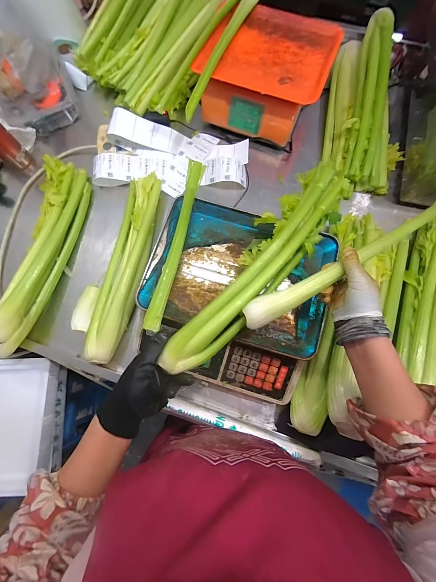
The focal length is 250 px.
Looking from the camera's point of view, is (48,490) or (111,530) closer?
(111,530)

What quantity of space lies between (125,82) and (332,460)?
95.9 cm

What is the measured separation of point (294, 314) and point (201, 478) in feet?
0.968

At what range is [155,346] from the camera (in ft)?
1.166

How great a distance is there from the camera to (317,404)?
1.435 ft

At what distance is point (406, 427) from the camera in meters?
0.286

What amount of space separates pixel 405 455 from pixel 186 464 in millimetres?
243

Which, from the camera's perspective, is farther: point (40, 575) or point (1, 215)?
point (1, 215)

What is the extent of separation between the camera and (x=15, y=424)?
23.65 inches

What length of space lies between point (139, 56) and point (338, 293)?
0.736 m

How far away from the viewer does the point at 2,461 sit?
582 millimetres

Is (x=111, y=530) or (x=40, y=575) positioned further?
(x=40, y=575)

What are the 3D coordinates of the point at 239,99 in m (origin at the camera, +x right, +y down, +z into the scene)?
(0.050, -0.444, 0.582)

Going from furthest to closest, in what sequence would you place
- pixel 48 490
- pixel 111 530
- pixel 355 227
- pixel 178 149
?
pixel 178 149 > pixel 355 227 > pixel 48 490 > pixel 111 530

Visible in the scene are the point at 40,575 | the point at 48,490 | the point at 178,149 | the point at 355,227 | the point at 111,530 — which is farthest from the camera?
the point at 178,149

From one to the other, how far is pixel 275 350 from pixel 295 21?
0.734m

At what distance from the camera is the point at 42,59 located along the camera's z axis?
2.025ft

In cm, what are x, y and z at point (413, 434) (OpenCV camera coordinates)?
(21.9, 16.0, 27.9)

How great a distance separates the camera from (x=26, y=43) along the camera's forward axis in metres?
0.570

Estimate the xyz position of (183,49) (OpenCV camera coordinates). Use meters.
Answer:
(-0.085, -0.602, 0.623)

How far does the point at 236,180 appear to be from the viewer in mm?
592

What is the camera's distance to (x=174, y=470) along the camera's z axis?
24.3cm

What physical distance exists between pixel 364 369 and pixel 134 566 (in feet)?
1.013
